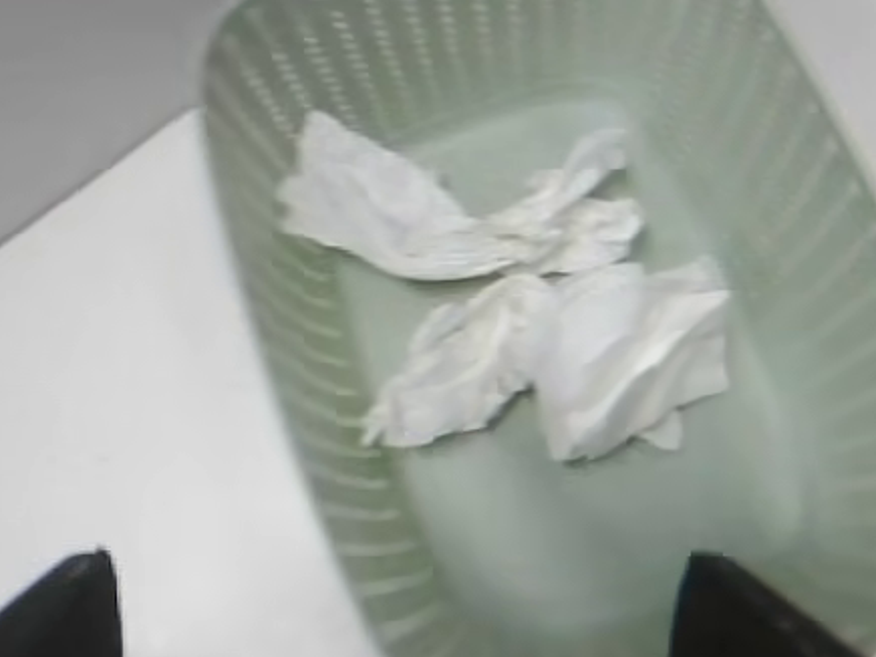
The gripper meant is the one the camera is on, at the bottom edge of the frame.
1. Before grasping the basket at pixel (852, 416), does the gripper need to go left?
no
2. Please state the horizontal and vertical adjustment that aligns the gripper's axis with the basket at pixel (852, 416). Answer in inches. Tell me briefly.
Move 5.2 in right and 1.6 in down.
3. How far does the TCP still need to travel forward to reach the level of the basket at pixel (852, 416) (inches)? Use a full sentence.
The approach depth from the fingertips to the basket at pixel (852, 416) is about 6.3 in.
